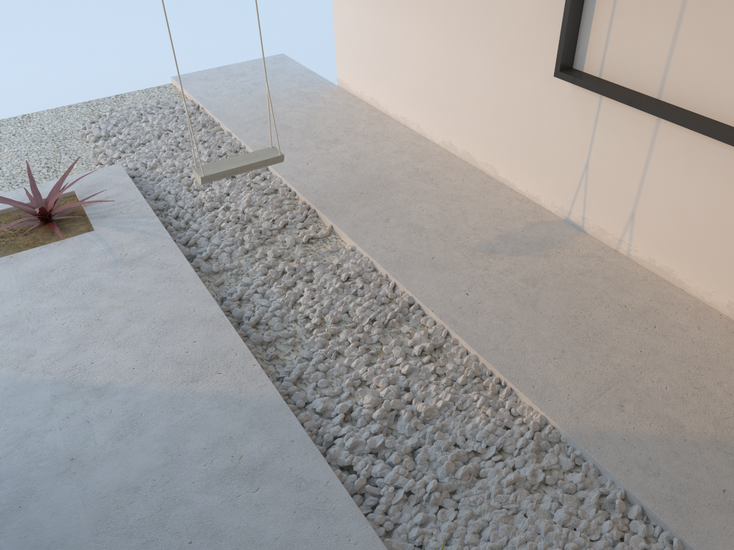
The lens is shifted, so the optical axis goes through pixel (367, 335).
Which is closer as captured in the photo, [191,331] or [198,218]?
[191,331]

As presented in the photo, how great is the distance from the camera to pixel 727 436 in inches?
90.7

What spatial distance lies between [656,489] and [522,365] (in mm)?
707

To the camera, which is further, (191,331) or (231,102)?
(231,102)

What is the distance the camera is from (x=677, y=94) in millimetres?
2624

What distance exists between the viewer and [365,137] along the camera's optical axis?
440 centimetres

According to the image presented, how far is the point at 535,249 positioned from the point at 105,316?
213 cm

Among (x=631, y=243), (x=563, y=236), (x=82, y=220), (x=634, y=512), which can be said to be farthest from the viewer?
(x=82, y=220)

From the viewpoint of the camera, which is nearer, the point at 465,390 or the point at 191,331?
the point at 465,390

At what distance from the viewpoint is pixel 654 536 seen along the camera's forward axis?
6.77ft

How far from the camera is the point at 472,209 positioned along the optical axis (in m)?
3.61

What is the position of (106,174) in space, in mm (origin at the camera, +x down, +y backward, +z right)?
(-1006, -3967, -1633)

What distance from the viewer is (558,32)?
307 centimetres

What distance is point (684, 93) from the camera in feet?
8.51

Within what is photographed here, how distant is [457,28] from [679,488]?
2.82 metres

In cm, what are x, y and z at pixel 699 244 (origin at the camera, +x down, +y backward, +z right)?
(-40, -281, 148)

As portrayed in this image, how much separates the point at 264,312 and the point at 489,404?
1.13 m

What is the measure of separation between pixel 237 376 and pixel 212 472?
1.55 feet

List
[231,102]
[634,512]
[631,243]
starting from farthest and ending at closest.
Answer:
[231,102] → [631,243] → [634,512]

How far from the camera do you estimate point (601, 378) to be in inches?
100

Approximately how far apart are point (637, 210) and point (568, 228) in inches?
17.2

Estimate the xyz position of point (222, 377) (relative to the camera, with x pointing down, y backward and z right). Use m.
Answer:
(0.17, -2.54, -0.58)

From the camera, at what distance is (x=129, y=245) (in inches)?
131
